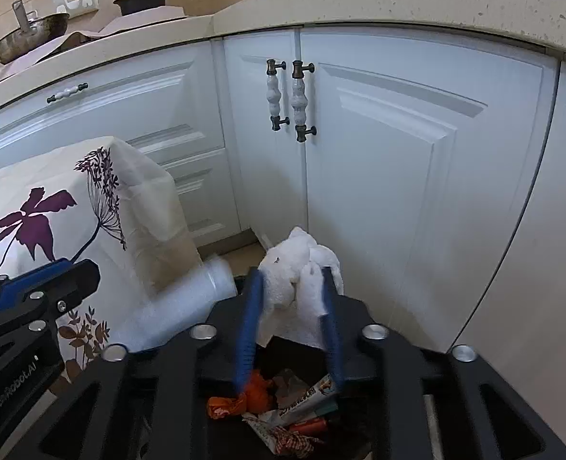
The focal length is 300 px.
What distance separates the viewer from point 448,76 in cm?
18.5

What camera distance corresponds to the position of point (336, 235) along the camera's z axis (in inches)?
18.36

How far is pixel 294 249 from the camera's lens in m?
0.12

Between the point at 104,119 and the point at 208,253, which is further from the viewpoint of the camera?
the point at 208,253

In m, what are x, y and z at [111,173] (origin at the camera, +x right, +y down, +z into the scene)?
(-0.257, -0.078, 0.384)

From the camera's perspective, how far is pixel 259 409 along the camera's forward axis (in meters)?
0.35

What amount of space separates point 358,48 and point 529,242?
0.827ft

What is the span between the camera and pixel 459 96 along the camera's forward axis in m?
0.19

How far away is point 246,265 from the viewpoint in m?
0.98

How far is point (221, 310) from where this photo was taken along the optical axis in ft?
0.31

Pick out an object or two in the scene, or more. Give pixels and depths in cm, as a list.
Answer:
- crumpled white tissue (297, 273): 11.9 cm

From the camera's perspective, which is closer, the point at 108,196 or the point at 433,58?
the point at 433,58

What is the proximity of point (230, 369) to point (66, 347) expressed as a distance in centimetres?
24.6

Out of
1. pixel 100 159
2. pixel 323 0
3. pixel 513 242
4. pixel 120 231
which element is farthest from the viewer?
pixel 120 231

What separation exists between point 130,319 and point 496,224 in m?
0.42

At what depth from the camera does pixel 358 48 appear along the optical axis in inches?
10.38

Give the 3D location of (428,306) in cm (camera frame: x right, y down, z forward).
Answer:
(16.9, 9.2, 30.9)

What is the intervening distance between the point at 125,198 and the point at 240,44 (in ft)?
1.32
